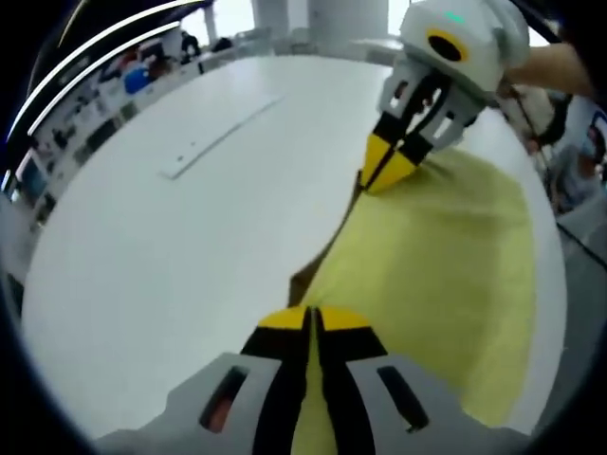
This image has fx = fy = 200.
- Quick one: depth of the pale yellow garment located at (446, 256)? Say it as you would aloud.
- One hundred thirty-three millimetres
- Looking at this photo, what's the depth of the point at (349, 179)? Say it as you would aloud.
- One hundred ninety millimetres
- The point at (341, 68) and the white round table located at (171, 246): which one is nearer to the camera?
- The white round table located at (171, 246)
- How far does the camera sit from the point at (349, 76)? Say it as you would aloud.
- Four hundred four millimetres
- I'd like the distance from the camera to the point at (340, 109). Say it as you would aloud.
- Two hundred eighty millimetres
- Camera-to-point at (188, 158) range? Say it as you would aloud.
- Two hundred twenty-four millimetres
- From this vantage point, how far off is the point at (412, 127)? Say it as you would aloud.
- Two hundred fifty millimetres
